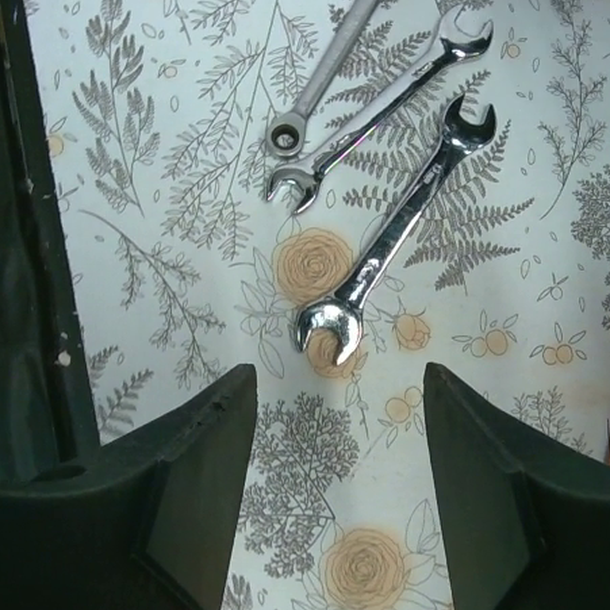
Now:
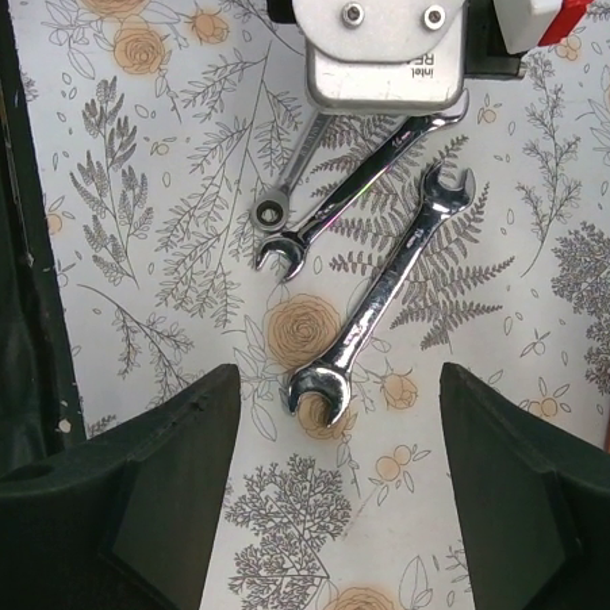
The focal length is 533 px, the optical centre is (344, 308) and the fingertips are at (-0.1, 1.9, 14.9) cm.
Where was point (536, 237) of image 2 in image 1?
[557, 179]
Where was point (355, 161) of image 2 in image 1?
[372, 93]
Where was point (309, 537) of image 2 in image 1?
[315, 477]
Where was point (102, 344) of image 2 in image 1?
[104, 272]
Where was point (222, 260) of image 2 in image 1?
[231, 190]
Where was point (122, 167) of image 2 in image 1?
[127, 88]
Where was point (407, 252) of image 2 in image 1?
[424, 189]
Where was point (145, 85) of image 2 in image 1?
[153, 3]
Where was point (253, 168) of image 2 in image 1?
[266, 96]
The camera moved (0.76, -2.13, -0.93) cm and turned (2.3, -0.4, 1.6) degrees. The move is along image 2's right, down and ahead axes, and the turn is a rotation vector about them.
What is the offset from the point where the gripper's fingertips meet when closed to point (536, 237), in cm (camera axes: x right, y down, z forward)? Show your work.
Match in image 1: (557, 179)
Lens distortion: small
With the camera's turn undone = (557, 179) rotated by (-2.3, 0.4, -1.6) degrees = (556, 195)
Disparity in y = 195 − 237 = -42 px
Pixels from centre = 195 − 308 = -113 px
Depth = (focal length × move down − pixels from centre × move ahead) ÷ disparity = (533 × (-2.13) − (-113) × (-0.93)) ÷ (-42) = (-1135.29 − 105.09) ÷ (-42) = -1240.38 ÷ (-42) = 29.5 cm
Right of the camera = (x − centre x) × depth ÷ focal length = (536 − 344) × 29.5 ÷ 533 = 10.6 cm
Down from the camera = (y − centre y) × depth ÷ focal length = (237 − 308) × 29.5 ÷ 533 = -3.9 cm
Offset = (right, down, depth) − fingertips = (10.6, -3.9, 29.5) − (-0.1, 1.9, 14.9) = (10.7, -5.8, 14.6) cm
Between the fingers? no
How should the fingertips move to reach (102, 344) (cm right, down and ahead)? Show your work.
Match in image 1: (104, 272)
Lens distortion: small
With the camera's turn undone = (104, 272) rotated by (-2.3, 0.4, -1.6) degrees = (108, 300)
Disparity in y = 300 − 344 = -44 px
Pixels from centre = 300 − 308 = -8 px
Depth = (focal length × move down − pixels from centre × move ahead) ÷ disparity = (533 × (-2.13) − (-8) × (-0.93)) ÷ (-44) = (-1135.29 − 7.44) ÷ (-44) = -1142.73 ÷ (-44) = 26.0 cm
Right of the camera = (x − centre x) × depth ÷ focal length = (102 − 344) × 26.0 ÷ 533 = -11.8 cm
Down from the camera = (y − centre y) × depth ÷ focal length = (344 − 308) × 26.0 ÷ 533 = 1.8 cm
Offset = (right, down, depth) − fingertips = (-11.8, 1.8, 26.0) − (-0.1, 1.9, 14.9) = (-11.7, -0.1, 11.1) cm
Between the fingers? no
